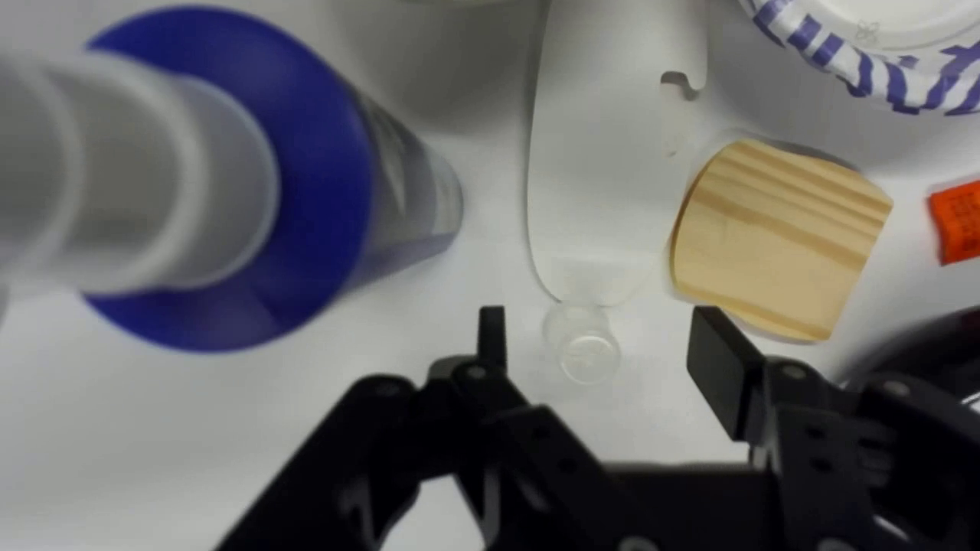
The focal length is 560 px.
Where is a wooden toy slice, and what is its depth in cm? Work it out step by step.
Position in the image: (782, 242)
Edge pixels: (684, 198), (860, 275)
Size in the image = √((860 − 684)² + (275 − 198)²) = 192 px
Real size ≈ 7.1 cm
Distance = focal length × real size ÷ size in the image = 560 × 7.1 ÷ 192 = 20.7 cm
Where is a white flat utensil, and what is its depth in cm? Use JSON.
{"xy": [613, 169], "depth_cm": 21.1}
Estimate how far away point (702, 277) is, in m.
0.21
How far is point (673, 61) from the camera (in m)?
0.20
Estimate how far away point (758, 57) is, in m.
0.21
